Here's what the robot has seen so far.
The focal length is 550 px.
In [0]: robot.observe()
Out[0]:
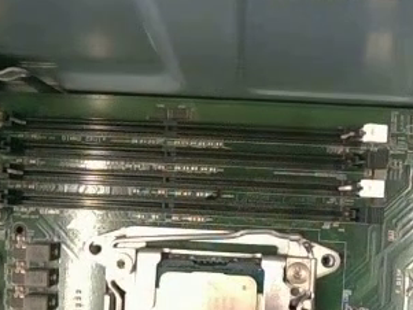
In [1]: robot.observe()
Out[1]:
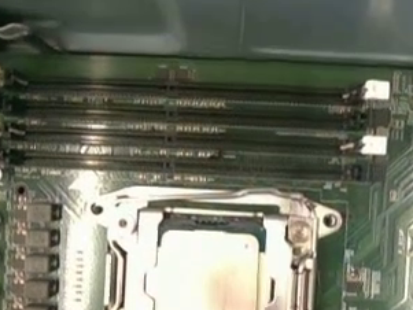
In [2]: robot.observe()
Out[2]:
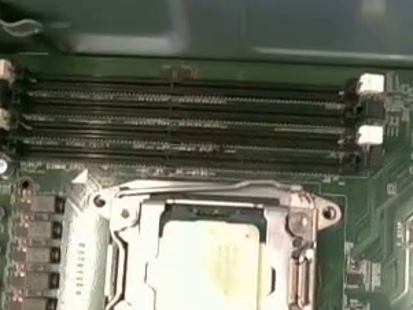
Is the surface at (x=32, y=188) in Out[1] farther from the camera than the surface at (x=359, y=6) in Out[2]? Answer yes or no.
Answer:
yes
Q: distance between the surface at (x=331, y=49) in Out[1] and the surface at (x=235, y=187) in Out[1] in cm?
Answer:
6.4 centimeters
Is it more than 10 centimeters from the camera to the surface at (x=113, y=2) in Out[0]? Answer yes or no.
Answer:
yes
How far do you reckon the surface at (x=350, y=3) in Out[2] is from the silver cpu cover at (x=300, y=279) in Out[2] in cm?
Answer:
10.2 centimeters
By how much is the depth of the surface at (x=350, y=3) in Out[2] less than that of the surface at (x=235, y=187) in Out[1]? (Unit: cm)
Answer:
3.0 centimeters
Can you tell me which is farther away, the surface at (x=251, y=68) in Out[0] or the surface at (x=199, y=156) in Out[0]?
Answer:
the surface at (x=199, y=156) in Out[0]
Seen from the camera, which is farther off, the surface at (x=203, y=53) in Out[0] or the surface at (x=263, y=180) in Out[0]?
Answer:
the surface at (x=263, y=180) in Out[0]
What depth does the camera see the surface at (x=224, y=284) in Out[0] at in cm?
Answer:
20.8 centimeters
